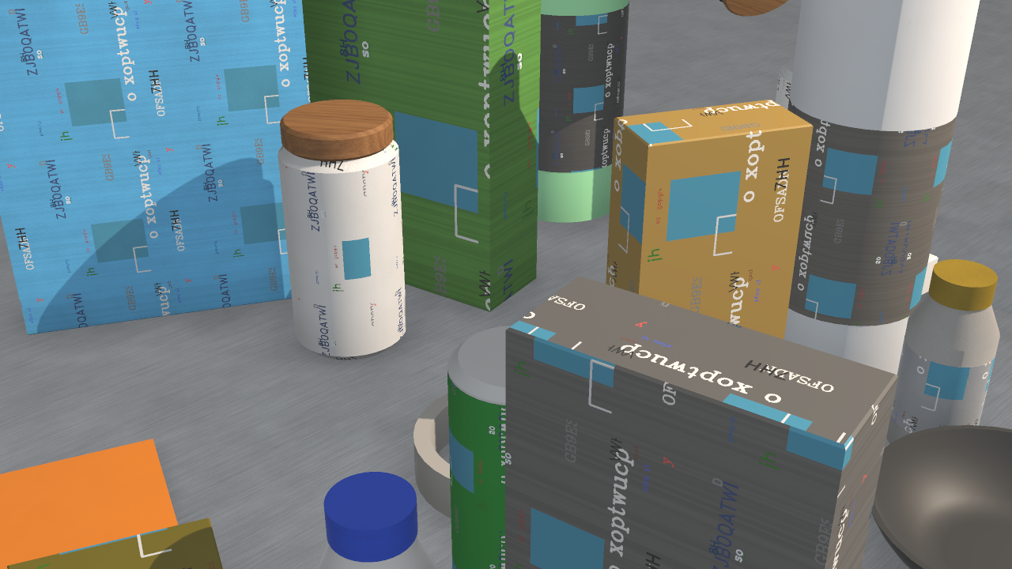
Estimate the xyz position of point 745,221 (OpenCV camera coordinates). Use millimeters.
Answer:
(113, -30, 540)

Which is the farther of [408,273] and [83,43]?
[408,273]

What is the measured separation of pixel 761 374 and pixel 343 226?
0.37m

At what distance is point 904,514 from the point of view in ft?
1.77

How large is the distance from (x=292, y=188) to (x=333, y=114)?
4.8cm

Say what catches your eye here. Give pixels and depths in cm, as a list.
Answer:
- jar (343,227): 63.2 cm

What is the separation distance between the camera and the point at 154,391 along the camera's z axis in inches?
25.56

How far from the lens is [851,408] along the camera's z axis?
0.29m

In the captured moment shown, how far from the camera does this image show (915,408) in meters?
0.58

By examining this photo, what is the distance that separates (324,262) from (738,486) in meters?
0.39

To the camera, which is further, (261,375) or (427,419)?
(261,375)

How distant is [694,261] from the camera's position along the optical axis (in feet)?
1.77

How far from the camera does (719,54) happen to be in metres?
1.23

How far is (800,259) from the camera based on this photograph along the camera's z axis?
63.7 centimetres

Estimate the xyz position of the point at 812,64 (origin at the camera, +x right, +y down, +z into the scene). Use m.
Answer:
(0.159, -0.114, 0.593)

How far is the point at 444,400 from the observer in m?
0.60

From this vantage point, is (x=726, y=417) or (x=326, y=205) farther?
(x=326, y=205)

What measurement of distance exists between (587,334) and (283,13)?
0.41m
